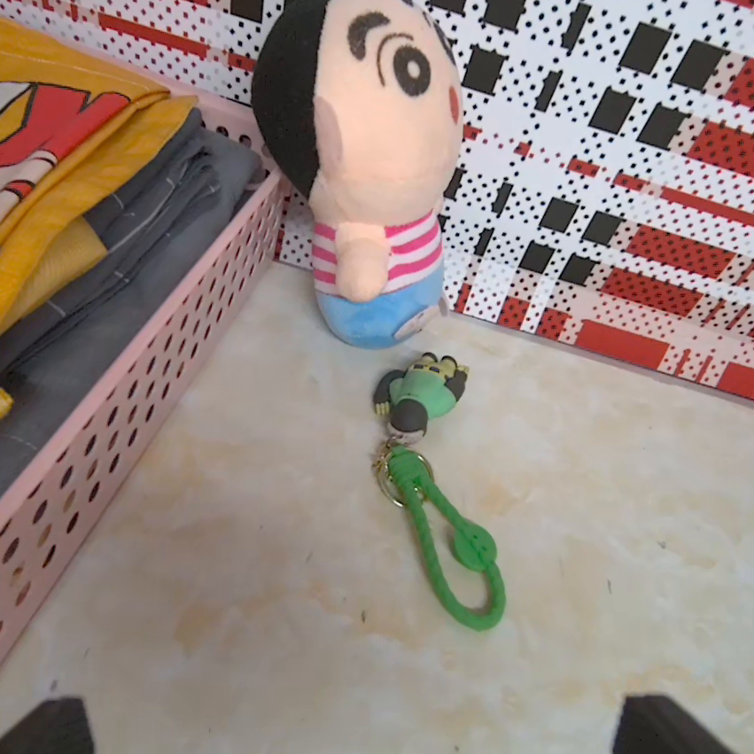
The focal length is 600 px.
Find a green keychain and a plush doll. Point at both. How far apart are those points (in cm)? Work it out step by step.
Green keychain: pixel (415, 393), depth: about 32.9 cm
Plush doll: pixel (356, 80), depth: about 25.9 cm
Gap in the image plane: about 13.2 cm
Depth gap = 32.9 - 25.9 = 7.0 cm
Total distance = sqrt(gap in the image plane^2 + depth gap^2) = sqrt(13.2^2 + 7.0^2) = 14.9 cm
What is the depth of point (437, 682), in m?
0.253
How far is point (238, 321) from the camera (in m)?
0.364
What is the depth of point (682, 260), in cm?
41.5
